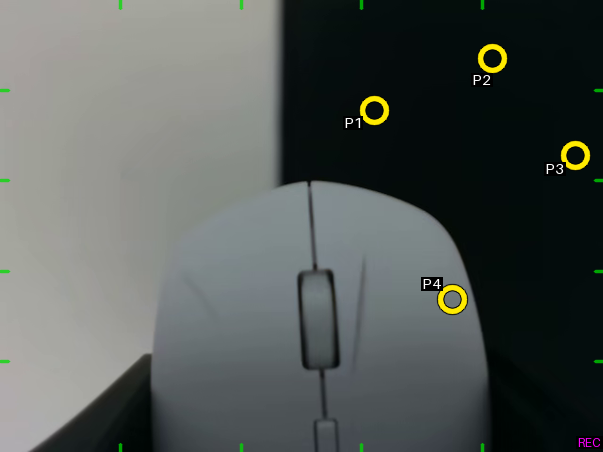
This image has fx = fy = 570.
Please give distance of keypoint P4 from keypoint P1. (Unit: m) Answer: Estimated: 0.091 meters.
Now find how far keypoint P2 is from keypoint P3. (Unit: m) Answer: Roughly 0.042 meters.
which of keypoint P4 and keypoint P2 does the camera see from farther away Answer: Farther: keypoint P2
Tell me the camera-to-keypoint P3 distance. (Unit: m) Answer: Its depth is about 0.186 meters.
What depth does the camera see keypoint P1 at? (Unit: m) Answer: Roughly 0.174 meters.
